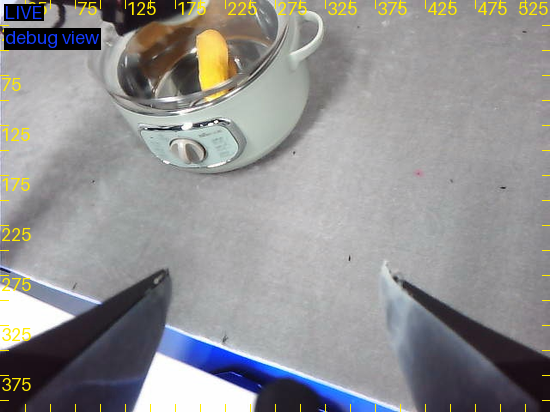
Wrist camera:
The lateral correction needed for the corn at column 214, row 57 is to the left.
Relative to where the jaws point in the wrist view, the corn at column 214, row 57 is 6.8 cm up.
